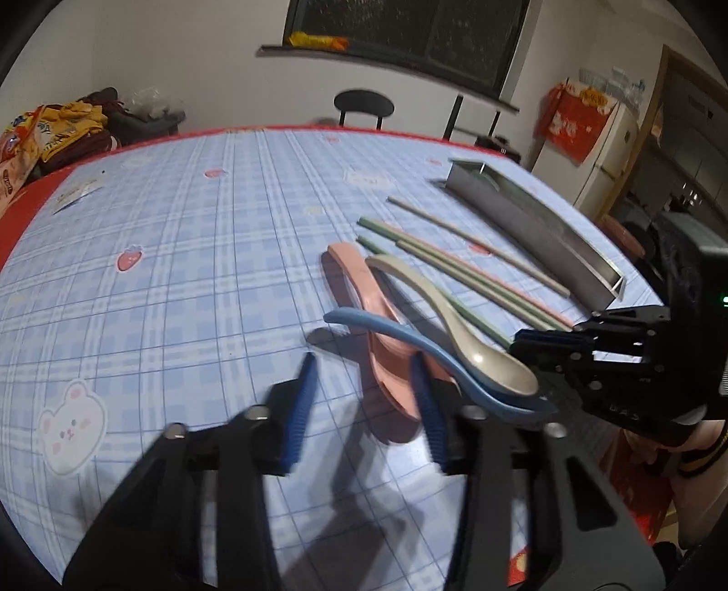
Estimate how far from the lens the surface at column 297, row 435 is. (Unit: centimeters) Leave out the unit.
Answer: 8
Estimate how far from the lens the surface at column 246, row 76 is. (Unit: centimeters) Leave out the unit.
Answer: 81
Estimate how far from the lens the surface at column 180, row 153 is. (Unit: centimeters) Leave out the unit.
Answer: 31
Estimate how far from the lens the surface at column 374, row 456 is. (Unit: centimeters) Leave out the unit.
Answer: 12
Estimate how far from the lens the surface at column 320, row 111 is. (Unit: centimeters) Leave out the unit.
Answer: 106
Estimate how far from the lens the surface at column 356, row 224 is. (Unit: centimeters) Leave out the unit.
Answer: 25
